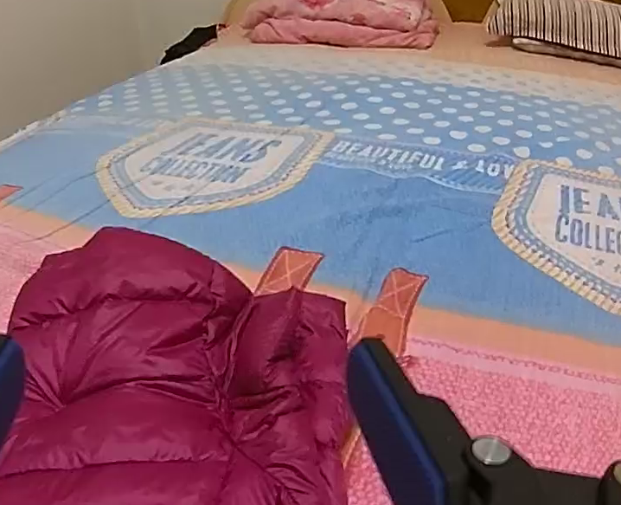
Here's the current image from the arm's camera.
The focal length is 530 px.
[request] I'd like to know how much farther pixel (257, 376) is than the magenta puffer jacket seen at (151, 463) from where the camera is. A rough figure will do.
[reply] 0.05 m
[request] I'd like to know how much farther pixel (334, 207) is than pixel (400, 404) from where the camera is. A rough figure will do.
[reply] 0.50 m
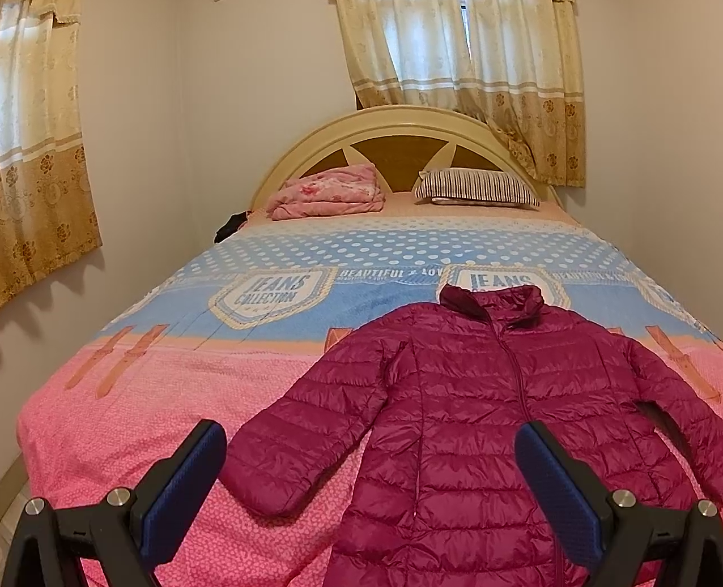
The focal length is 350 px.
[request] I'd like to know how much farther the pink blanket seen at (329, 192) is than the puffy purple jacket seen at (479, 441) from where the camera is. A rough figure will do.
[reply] 1.26 m
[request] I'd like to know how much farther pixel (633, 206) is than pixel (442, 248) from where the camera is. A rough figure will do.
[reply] 0.67 m
